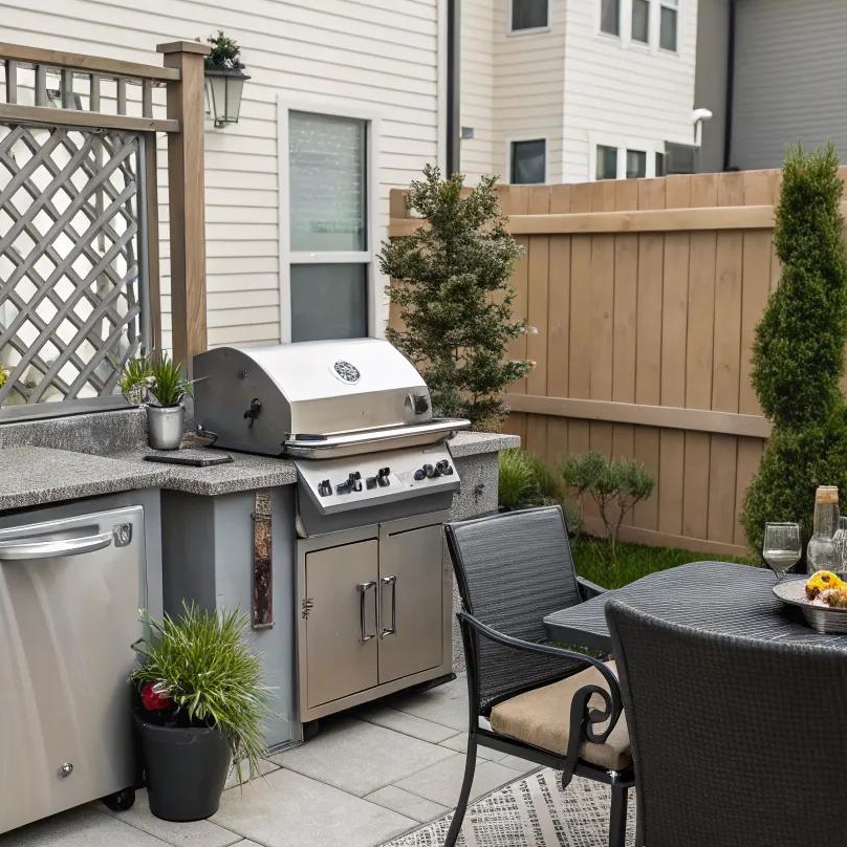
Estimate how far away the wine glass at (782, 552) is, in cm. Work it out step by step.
Edges: (781, 522), (781, 576)
Physical span ≈ 13.2 cm
Apparent span = 576 - 522 = 54 px
Focal length ≈ 1250 px
Distance from the camera = focal length * physical span / apparent span = 1250 * 13.2 / 54 = 305.6 cm
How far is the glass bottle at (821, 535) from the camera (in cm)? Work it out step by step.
Edges: (823, 485), (823, 570)
Physical span ≈ 21.2 cm
Apparent span = 570 - 485 = 85 px
Distance from the camera = focal length * physical span / apparent span = 1250 * 21.2 / 85 = 311.8 cm
